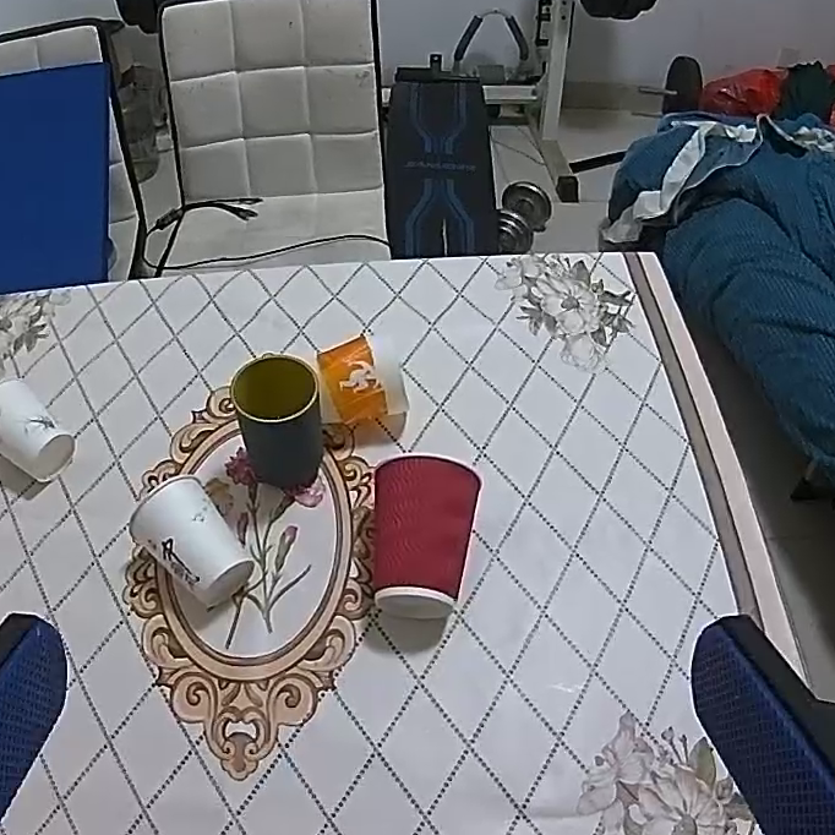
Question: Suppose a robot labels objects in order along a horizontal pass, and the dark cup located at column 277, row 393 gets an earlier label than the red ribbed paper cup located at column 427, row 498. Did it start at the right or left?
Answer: Left.

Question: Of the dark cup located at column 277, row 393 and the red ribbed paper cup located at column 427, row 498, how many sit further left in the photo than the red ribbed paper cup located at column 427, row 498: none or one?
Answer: One.

